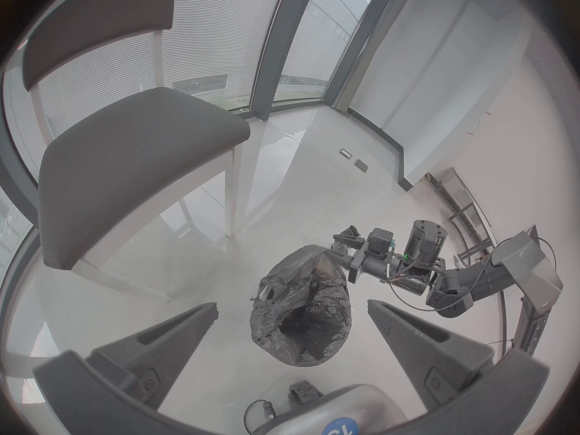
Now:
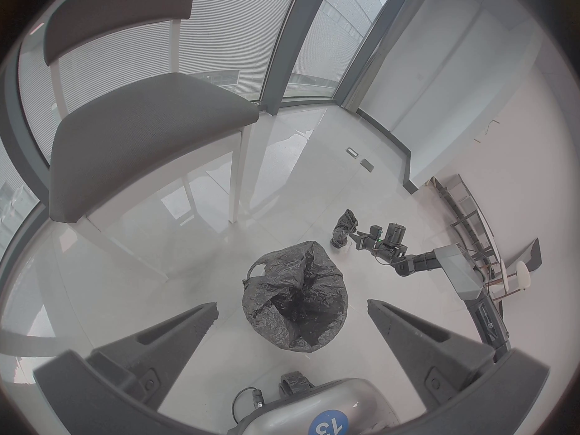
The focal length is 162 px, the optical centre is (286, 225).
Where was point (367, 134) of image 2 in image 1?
[359, 133]
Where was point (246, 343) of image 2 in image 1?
[252, 356]
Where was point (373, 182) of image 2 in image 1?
[368, 182]
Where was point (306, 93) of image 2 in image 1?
[296, 95]
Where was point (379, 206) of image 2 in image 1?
[376, 207]
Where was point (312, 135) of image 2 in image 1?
[305, 139]
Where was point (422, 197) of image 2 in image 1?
[417, 193]
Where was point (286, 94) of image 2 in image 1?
[276, 98]
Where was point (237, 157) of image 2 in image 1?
[230, 174]
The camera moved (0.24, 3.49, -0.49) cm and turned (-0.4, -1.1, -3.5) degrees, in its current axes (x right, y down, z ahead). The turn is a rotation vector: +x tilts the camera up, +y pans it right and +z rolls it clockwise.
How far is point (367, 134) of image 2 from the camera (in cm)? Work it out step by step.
In image 1: (359, 133)
Lens distortion: too large to triangulate
Estimated depth: about 174.8 cm
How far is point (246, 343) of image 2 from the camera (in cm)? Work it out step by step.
In image 1: (252, 356)
Lens distortion: too large to triangulate
Estimated depth: about 44.1 cm
